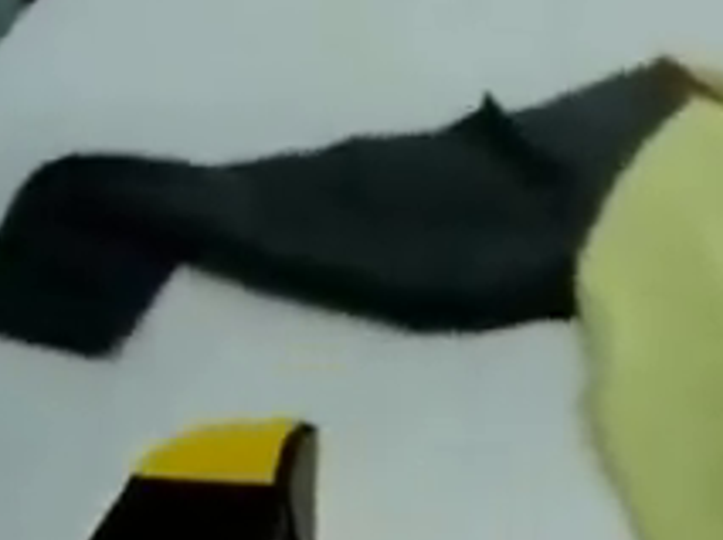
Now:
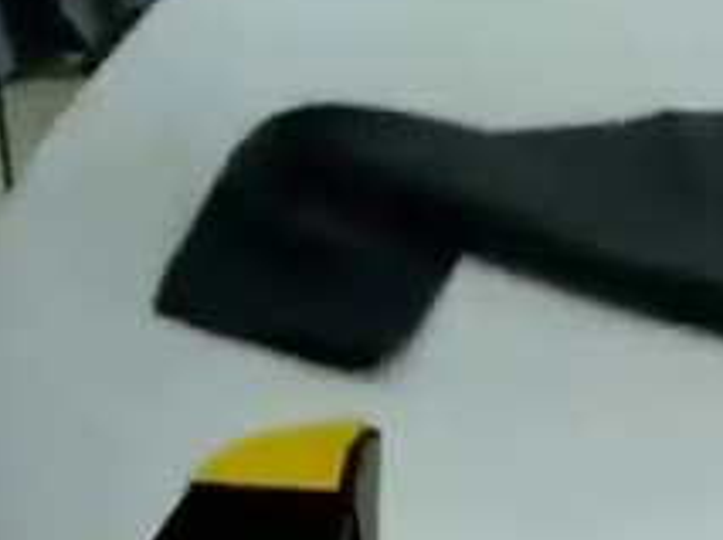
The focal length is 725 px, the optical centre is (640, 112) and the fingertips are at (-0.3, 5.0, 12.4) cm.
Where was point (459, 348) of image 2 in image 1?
[172, 338]
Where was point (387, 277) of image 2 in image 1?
[120, 286]
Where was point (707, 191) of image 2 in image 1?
[378, 202]
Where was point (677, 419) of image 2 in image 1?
[330, 387]
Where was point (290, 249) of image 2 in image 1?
[56, 269]
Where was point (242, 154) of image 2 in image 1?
[22, 197]
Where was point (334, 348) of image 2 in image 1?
[80, 342]
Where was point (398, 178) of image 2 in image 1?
[136, 207]
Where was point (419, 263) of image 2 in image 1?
[145, 274]
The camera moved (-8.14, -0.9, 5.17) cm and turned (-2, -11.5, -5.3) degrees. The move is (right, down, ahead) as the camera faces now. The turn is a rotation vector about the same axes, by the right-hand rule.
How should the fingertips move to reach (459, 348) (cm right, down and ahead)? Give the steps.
Same point in image 1: (172, 338)
Lens distortion: too large to triangulate
Estimated depth ≈ 20.7 cm
Right of the camera ≈ -5.5 cm
Down from the camera ≈ 7.1 cm
From the fingertips = (right, down, depth) - fingertips = (-5.5, 7.1, 20.7) - (-0.3, 5.0, 12.4) = (-5.2, 2.1, 8.3) cm
Between the fingers? no
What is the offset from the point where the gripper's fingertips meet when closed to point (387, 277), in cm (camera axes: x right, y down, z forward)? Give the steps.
Same point in image 1: (120, 286)
Lens distortion: too large to triangulate
Estimated depth ≈ 21.7 cm
Right of the camera ≈ -8.0 cm
Down from the camera ≈ 5.2 cm
From the fingertips = (right, down, depth) - fingertips = (-8.0, 5.2, 21.7) - (-0.3, 5.0, 12.4) = (-7.7, 0.2, 9.3) cm
Between the fingers? no
